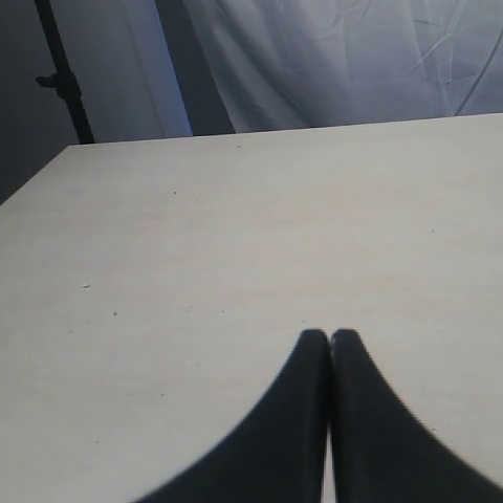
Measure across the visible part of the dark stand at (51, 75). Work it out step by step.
Actual size: about 5.3 cm
Edges: (36, 81), (70, 69)
Size in pixels = sqrt((70 - 36)^2 + (81 - 69)^2) = 36 px
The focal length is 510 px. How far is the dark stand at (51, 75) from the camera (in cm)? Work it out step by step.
Depth = focal length * actual size / size in pixels = 510 * 5.3 / 36 = 75.1 cm
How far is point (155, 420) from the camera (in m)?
0.32
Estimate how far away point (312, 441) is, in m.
0.07
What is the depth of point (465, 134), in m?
0.61
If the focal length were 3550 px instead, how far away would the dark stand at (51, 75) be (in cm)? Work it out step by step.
Depth = focal length * actual size / size in pixels = 3550 * 5.3 / 36 = 522.6 cm
